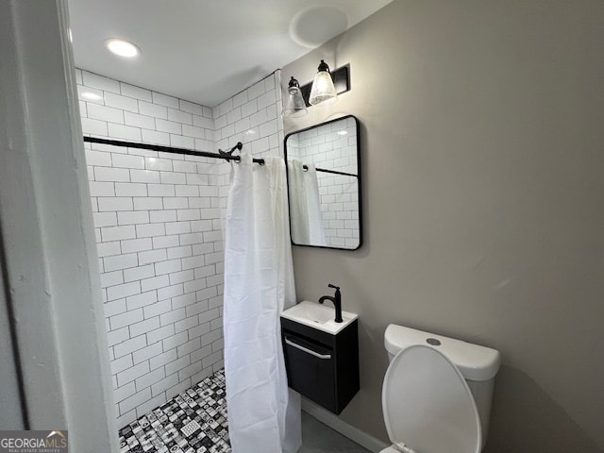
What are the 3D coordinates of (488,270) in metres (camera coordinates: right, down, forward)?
(0.80, 0.19, 1.05)

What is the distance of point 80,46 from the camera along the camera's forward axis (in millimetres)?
1347

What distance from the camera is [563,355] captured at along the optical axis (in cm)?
92

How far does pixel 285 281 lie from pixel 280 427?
85cm

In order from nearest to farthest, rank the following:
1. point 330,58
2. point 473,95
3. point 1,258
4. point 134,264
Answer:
1. point 1,258
2. point 473,95
3. point 330,58
4. point 134,264

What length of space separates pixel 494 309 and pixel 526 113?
31.0 inches

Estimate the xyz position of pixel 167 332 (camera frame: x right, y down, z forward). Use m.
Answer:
(-1.08, 0.85, 1.97)

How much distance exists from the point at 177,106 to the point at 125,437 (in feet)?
8.12

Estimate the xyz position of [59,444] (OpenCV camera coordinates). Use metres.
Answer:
(-0.27, 0.24, 0.27)

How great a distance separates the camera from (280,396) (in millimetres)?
1499

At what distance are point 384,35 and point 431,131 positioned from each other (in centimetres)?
56

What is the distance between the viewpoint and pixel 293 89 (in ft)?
4.73

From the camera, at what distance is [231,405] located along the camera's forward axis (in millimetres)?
1425

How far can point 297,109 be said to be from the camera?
4.79ft

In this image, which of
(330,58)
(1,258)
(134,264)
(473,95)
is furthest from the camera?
(134,264)

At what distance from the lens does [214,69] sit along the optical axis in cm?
165

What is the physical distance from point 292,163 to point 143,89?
1.30 m

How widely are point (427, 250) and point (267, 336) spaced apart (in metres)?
1.02

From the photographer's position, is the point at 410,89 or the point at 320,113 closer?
the point at 410,89

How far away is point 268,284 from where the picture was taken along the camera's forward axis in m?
1.50

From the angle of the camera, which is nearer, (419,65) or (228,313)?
(419,65)

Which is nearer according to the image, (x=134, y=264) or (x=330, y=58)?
(x=330, y=58)

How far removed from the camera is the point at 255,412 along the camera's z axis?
4.65 feet
